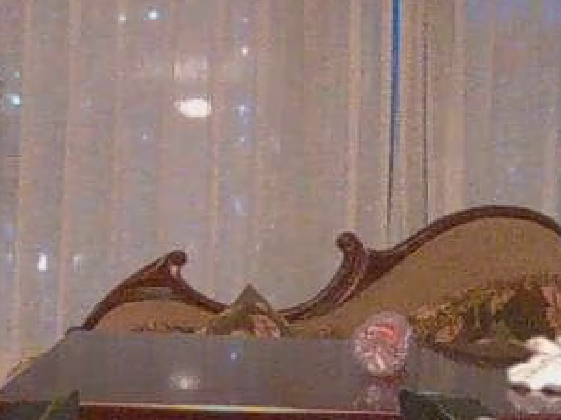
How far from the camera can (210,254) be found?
3017 mm

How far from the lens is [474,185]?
3183 millimetres

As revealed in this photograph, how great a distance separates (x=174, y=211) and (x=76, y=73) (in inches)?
27.56

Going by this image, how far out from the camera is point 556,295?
2.24m

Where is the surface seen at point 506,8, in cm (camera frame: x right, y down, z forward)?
(94.9, -85.5, 324.4)

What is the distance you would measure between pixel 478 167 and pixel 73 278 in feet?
5.77

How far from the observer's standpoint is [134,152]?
9.773 ft

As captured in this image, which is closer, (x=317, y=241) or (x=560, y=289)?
(x=560, y=289)

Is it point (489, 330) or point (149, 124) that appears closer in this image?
point (489, 330)

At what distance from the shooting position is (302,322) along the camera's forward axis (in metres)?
2.39

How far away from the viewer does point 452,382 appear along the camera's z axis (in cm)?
84.9

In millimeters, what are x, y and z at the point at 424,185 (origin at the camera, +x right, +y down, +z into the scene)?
(601, -99, 3172)

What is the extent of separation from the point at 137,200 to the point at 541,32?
1.86m

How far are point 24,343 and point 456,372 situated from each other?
2.37 metres

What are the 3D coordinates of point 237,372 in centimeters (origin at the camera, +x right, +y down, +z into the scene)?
(-5.0, 18.9, 84.2)

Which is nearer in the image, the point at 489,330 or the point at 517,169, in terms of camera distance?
the point at 489,330

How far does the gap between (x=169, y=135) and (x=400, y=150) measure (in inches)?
38.26

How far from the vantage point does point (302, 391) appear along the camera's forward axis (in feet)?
2.53

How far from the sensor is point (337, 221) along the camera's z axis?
3.08m

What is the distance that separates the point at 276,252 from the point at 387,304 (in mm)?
763

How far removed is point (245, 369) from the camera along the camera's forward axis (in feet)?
2.85
